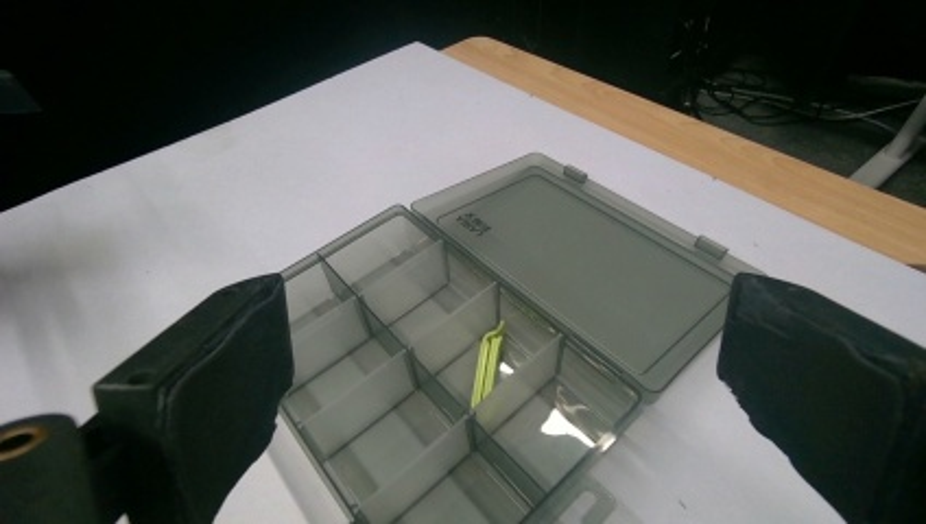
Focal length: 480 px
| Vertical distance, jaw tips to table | 6.3 inches |
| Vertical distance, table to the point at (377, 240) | 1.0 inches |
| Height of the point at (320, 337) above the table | 1.2 inches |
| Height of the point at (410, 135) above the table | 0.0 inches |
